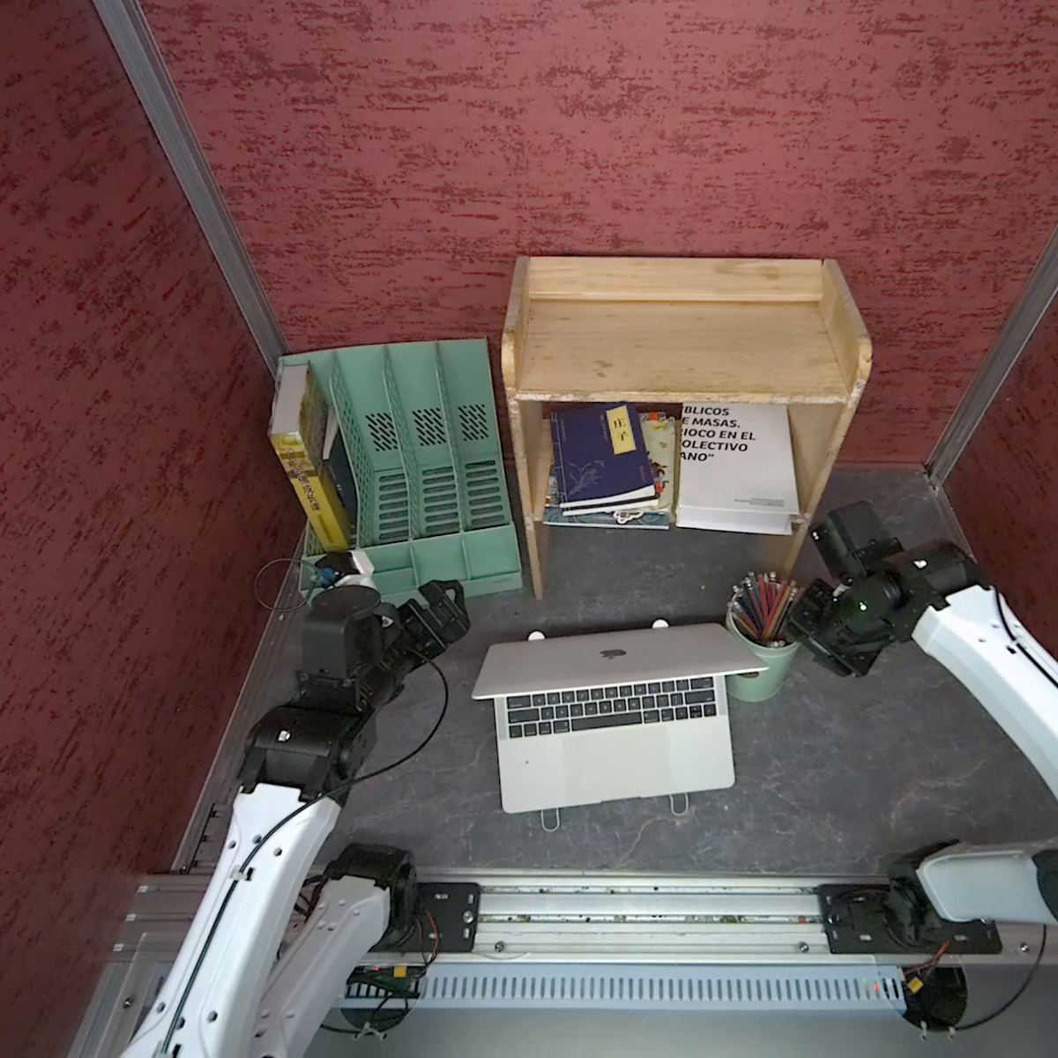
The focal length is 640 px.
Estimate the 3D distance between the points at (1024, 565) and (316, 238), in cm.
119.2
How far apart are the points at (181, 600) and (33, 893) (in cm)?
33.9
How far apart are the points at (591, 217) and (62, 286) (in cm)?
61.8
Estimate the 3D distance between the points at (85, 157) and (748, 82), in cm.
74.6
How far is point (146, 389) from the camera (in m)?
0.779
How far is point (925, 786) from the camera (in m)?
0.860
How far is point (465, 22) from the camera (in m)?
0.725
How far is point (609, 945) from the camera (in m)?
0.747
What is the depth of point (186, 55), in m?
0.756
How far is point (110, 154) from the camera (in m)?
0.721
